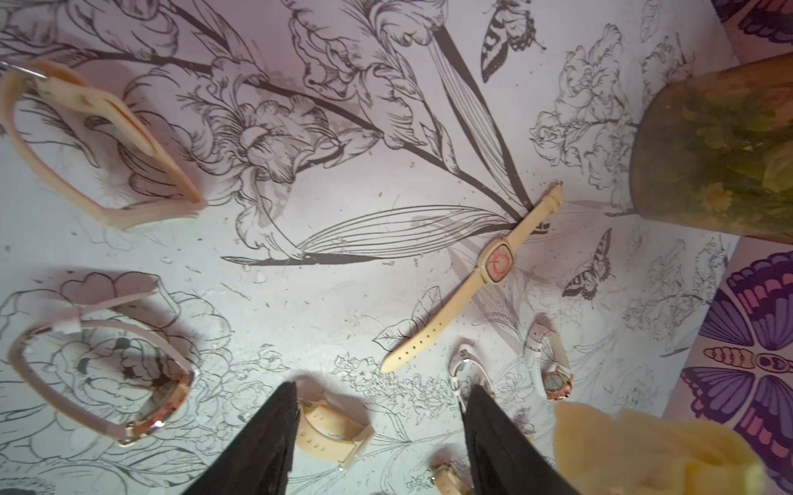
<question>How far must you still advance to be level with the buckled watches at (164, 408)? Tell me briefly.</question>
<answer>Around 2.7 centimeters to go.</answer>
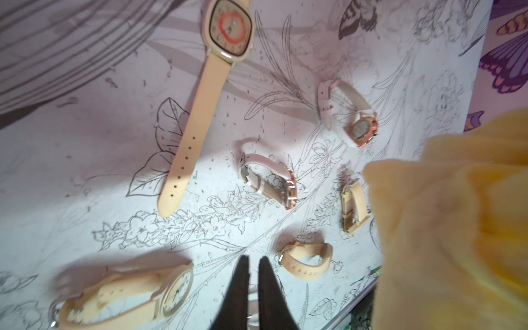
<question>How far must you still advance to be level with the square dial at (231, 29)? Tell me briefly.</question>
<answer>Around 8.4 centimeters to go.</answer>
